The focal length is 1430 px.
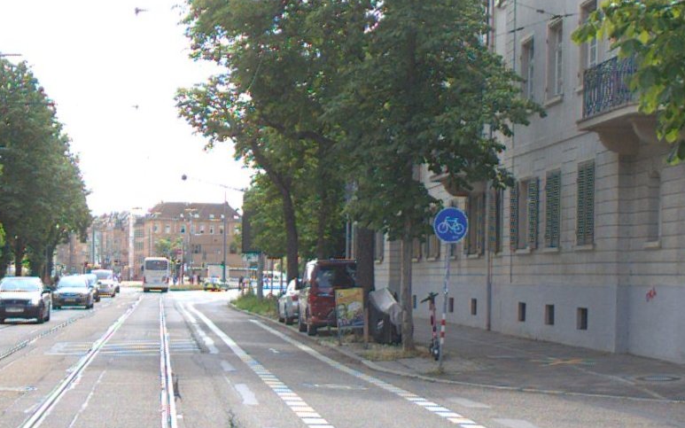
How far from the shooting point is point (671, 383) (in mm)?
23262

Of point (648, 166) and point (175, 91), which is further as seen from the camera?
point (175, 91)

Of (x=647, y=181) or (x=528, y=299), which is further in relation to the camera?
(x=528, y=299)

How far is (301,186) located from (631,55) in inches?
1632

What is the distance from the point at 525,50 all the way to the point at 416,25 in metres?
10.1

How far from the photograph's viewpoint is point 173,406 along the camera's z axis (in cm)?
1711

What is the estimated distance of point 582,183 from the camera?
31.9 metres

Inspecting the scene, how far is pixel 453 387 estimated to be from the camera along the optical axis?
2200 centimetres

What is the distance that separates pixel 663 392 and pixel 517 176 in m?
15.6

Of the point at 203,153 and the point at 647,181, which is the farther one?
the point at 203,153

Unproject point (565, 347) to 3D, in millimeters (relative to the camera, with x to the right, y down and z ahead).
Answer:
(4722, 2717, 30946)

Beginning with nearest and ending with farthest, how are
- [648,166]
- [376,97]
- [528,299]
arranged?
[648,166]
[376,97]
[528,299]

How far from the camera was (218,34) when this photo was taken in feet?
123

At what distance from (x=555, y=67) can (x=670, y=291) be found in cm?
904

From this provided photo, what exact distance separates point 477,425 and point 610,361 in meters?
12.0

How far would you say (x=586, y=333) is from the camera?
31166 millimetres

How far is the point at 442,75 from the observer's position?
97.3ft

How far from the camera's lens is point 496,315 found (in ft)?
132

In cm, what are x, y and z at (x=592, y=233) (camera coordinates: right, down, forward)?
(528, 40, 3111)

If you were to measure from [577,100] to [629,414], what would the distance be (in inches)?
605

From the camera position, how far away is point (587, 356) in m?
28.2

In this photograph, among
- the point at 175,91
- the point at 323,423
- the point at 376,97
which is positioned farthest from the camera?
the point at 175,91

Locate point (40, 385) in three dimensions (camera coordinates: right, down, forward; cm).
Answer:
(-414, 226, 1933)
